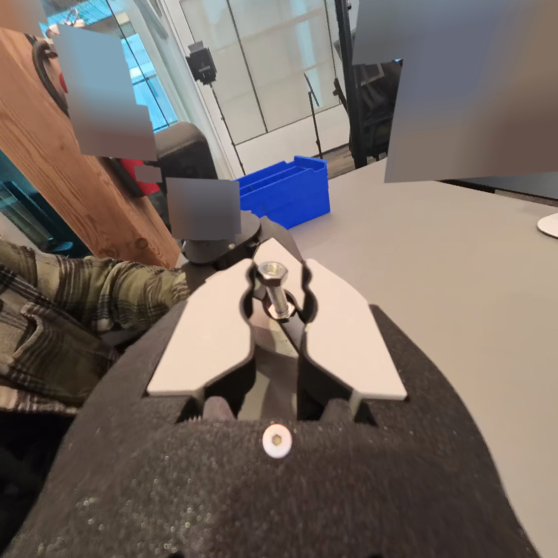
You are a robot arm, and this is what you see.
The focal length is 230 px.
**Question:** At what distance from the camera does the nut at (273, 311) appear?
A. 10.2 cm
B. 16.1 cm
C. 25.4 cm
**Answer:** B

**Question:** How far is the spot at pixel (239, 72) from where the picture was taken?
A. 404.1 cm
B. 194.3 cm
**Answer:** A

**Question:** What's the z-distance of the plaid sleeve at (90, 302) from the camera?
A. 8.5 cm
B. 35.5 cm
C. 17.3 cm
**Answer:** B

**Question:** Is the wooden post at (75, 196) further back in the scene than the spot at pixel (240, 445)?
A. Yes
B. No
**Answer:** A

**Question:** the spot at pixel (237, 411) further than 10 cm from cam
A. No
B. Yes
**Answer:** B

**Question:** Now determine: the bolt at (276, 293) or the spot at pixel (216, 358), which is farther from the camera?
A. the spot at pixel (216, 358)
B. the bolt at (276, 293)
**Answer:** B

